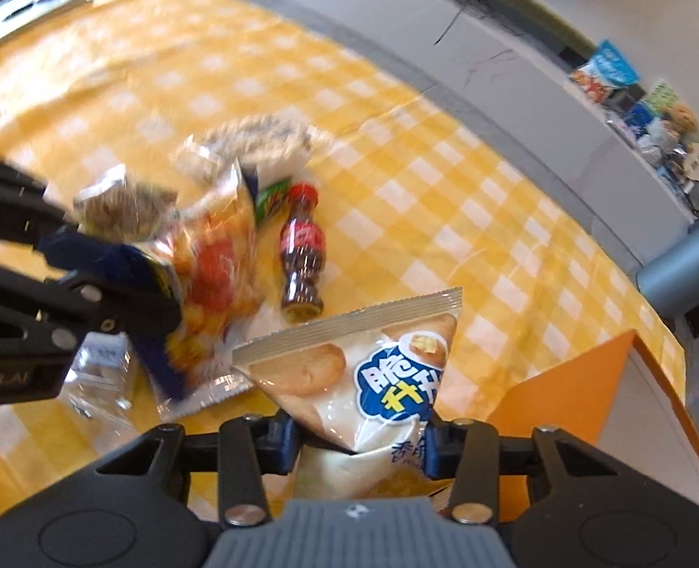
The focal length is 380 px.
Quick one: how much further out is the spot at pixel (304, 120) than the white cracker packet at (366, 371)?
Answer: Roughly 229 mm farther from the camera.
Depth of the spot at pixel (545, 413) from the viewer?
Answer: About 180 mm from the camera.
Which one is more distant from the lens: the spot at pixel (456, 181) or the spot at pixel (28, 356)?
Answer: That would be the spot at pixel (456, 181).
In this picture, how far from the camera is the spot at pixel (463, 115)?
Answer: Roughly 1277 mm from the viewpoint.
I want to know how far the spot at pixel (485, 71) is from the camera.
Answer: Depth: 1193 mm.
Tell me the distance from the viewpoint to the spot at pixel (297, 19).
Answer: Its depth is about 1310 mm.
